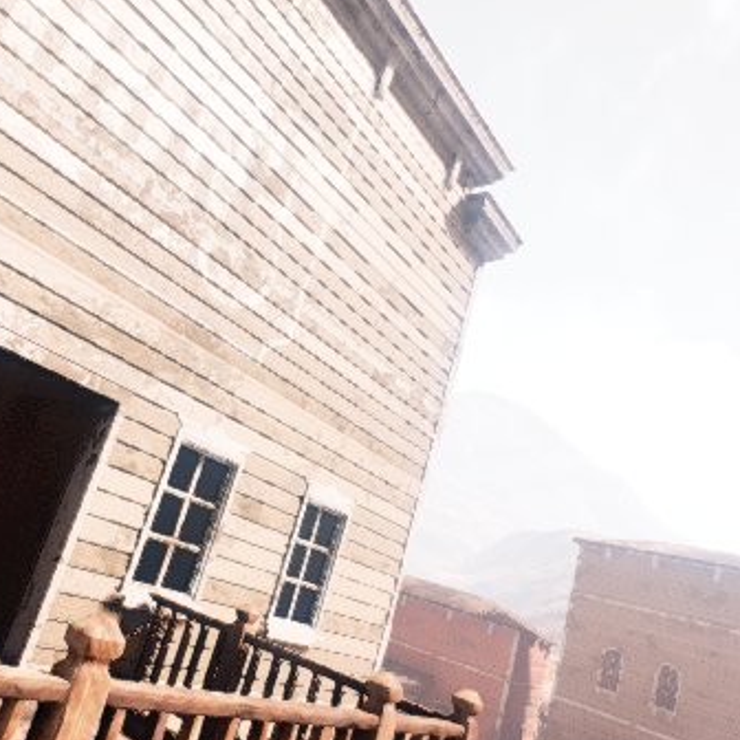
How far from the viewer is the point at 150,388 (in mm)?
6034

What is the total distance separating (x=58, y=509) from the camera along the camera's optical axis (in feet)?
18.1

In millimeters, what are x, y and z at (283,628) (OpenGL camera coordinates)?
(-965, -2763, -7501)

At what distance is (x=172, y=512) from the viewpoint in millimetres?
12176

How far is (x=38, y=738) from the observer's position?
2076mm

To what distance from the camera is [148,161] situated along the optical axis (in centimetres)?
589

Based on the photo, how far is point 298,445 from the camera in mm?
7705

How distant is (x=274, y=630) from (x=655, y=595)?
24031mm

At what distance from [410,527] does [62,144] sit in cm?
656

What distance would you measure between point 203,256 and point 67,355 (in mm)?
1695

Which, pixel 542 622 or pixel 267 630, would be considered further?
pixel 542 622

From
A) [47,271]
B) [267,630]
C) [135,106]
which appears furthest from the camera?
[267,630]

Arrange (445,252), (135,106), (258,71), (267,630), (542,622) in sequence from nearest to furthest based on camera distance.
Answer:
1. (135,106)
2. (258,71)
3. (267,630)
4. (445,252)
5. (542,622)

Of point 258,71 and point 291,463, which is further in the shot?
point 291,463

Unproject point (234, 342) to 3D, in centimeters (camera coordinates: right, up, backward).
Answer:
(-136, 27, -683)

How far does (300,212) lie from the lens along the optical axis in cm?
755

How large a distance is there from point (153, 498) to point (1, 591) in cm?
156

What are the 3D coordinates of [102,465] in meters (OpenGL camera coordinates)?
(-2.20, -0.78, -5.53)

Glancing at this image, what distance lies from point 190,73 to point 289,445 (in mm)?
3839

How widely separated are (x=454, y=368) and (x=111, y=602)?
607 centimetres

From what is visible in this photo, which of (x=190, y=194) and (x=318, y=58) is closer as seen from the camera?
(x=190, y=194)

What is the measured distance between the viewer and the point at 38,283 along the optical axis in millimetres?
5111

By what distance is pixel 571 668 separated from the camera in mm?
28632
